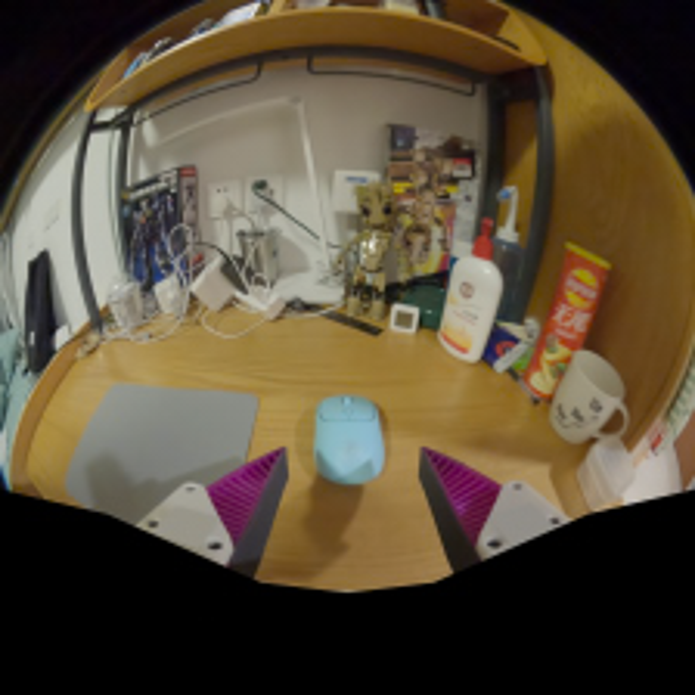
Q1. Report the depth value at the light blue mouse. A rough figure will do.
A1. 23 centimeters

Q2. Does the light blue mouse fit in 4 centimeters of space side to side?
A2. no

